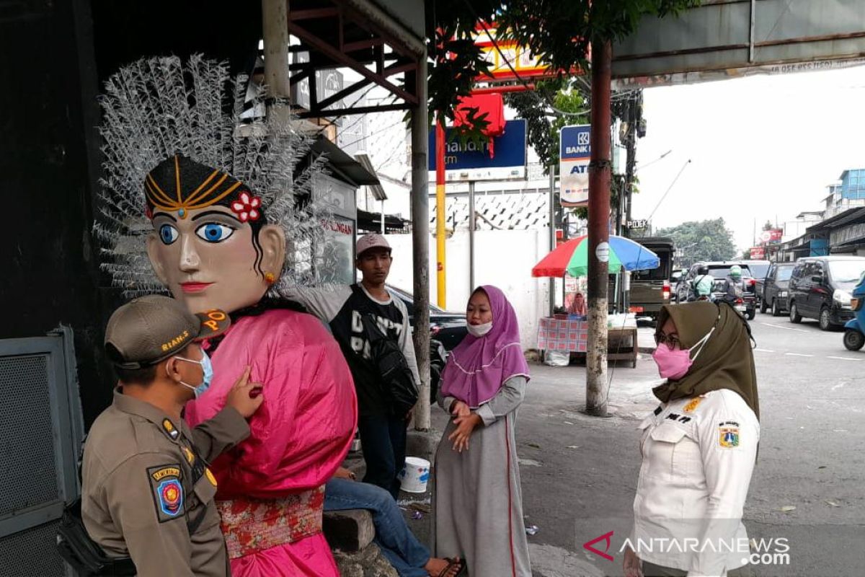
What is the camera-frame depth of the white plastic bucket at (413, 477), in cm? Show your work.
Opposite edges: (415, 456), (415, 493)
Real size parallel to the image plane ≈ 27.5 cm
Size in the image = 493 - 456 = 37 px
Focal length ≈ 550 px
Distance = focal length * real size / size in the image = 550 * 27.5 / 37 = 408.8 cm
